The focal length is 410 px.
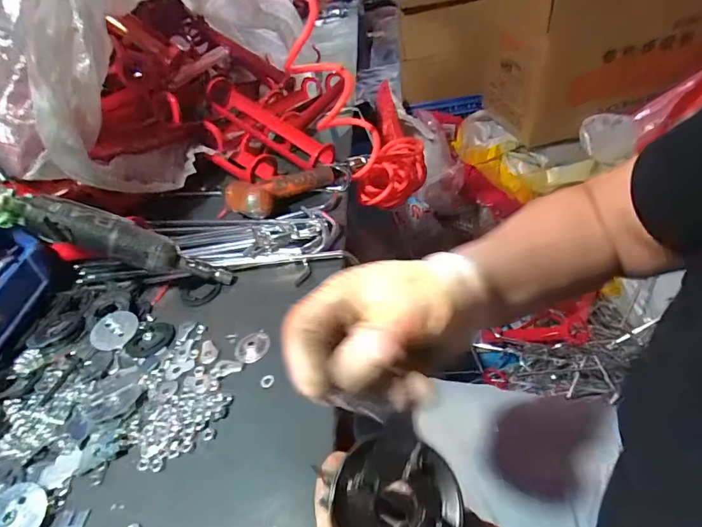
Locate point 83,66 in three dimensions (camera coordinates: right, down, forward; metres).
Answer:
(-0.297, -0.218, 0.459)

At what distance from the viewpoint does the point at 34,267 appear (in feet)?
1.576

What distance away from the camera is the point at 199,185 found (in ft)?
2.079

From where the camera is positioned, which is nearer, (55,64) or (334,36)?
(55,64)

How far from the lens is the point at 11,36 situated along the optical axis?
48.5cm

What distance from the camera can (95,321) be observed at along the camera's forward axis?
18.05 inches

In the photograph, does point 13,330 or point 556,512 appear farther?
point 13,330

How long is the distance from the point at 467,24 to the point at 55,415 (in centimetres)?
115.3

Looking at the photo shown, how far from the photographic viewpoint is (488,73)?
124.1cm

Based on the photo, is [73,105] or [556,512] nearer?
[556,512]

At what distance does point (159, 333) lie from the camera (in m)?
0.435

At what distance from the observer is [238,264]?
480mm

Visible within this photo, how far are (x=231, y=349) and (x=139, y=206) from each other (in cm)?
36.1

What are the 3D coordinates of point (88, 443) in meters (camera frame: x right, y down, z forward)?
(-0.218, 0.149, 0.344)

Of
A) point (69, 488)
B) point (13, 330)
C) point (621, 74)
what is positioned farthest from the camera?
point (621, 74)

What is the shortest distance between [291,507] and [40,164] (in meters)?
0.494

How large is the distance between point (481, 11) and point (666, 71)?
0.441 metres

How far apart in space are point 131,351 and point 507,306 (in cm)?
36.3

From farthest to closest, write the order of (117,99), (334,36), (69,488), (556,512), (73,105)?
1. (334,36)
2. (117,99)
3. (73,105)
4. (556,512)
5. (69,488)

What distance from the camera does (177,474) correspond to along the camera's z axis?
316 millimetres

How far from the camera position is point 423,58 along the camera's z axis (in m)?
1.087

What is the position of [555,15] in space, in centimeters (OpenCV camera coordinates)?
(38.5, -46.7, 78.1)
